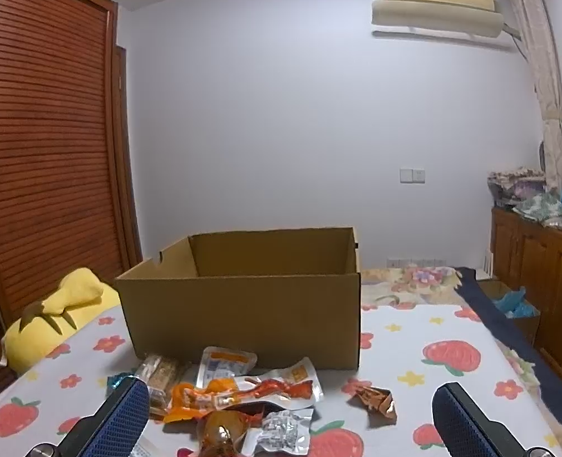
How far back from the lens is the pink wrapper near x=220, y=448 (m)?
0.234 m
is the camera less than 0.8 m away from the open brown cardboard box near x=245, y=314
yes
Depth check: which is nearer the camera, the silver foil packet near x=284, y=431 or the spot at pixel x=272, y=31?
the silver foil packet near x=284, y=431
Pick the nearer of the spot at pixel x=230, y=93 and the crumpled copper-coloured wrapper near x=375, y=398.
the crumpled copper-coloured wrapper near x=375, y=398
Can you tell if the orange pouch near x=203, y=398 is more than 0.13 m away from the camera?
yes
